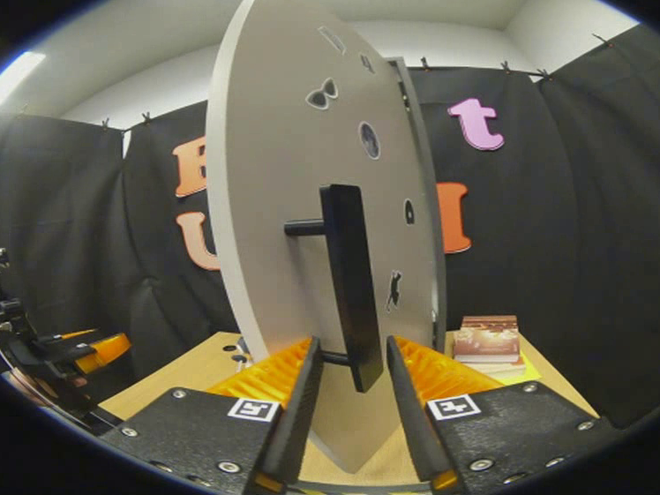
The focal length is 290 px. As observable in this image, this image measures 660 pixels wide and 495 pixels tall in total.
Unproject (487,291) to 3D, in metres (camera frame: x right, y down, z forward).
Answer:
(0.535, 0.179, 0.837)

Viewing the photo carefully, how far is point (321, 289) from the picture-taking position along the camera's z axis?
16.4cm

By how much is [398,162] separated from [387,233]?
116 mm

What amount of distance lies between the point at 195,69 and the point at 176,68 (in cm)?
22.2

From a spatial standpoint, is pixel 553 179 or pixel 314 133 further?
pixel 553 179

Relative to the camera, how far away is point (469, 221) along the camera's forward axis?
0.827 metres

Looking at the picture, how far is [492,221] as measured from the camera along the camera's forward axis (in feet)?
2.656

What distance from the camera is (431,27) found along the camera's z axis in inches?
43.55

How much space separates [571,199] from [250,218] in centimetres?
111.6

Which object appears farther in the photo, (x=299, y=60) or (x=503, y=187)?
(x=503, y=187)

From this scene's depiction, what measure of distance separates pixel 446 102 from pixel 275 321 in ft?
3.369

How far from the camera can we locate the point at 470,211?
82.3 centimetres

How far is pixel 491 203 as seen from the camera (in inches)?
31.71

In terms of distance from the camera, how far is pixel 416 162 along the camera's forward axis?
1.281 ft

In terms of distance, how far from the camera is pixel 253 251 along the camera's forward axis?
4.90 inches

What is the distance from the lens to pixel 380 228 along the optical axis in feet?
0.808

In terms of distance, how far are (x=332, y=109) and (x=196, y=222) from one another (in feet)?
3.404

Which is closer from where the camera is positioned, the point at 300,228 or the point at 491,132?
the point at 300,228

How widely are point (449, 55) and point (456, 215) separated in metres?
1.172

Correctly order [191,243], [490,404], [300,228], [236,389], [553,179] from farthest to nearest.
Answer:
[191,243]
[553,179]
[300,228]
[236,389]
[490,404]

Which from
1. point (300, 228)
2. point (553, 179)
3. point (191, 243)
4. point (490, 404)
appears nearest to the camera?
point (490, 404)

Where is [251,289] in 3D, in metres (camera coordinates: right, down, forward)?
(-0.036, 0.022, 0.121)

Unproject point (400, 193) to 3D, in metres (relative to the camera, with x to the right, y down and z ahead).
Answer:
(0.080, -0.069, 0.305)
